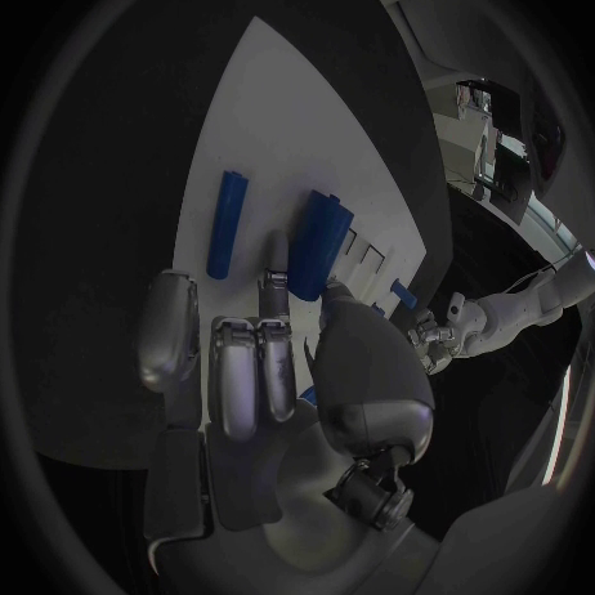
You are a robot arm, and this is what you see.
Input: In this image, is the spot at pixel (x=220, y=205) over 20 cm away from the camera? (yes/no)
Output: no
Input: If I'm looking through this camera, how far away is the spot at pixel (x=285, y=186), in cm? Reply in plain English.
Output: Its depth is about 10.9 cm.
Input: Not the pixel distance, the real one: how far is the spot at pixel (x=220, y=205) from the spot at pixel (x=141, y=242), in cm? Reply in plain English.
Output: I get 5.6 cm.
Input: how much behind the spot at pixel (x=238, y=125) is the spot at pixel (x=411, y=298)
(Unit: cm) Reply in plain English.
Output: That's about 15.3 cm.
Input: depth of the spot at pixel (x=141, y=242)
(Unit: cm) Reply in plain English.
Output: 7.8 cm or so.
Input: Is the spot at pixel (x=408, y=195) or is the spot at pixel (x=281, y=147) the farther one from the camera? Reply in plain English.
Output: The spot at pixel (x=408, y=195) is further.
